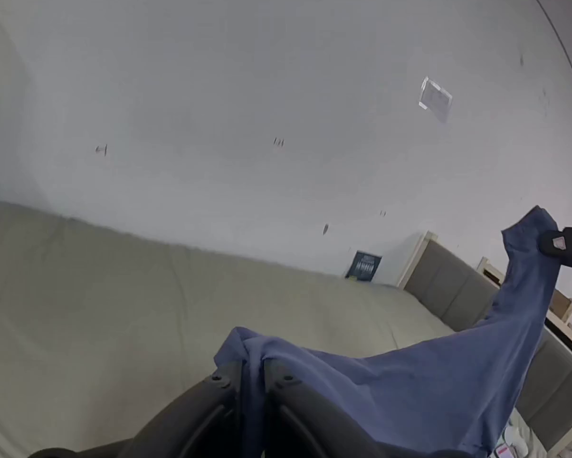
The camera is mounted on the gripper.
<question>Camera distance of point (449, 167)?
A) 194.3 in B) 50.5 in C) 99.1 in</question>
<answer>B</answer>
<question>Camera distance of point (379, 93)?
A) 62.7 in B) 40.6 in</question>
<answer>B</answer>
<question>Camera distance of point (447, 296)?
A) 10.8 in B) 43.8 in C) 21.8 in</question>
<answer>B</answer>
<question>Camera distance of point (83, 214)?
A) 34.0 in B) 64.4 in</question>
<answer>A</answer>
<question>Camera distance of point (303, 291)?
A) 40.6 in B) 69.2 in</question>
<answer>A</answer>
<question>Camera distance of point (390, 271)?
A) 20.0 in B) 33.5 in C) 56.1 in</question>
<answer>C</answer>
